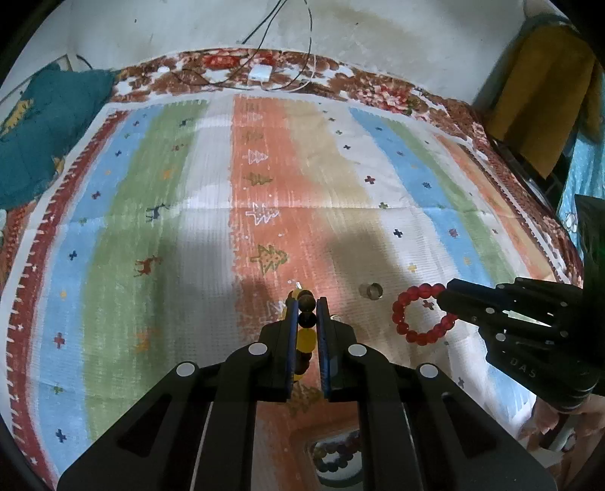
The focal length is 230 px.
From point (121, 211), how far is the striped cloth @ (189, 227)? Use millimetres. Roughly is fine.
117
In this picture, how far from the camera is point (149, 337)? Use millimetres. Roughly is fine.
176
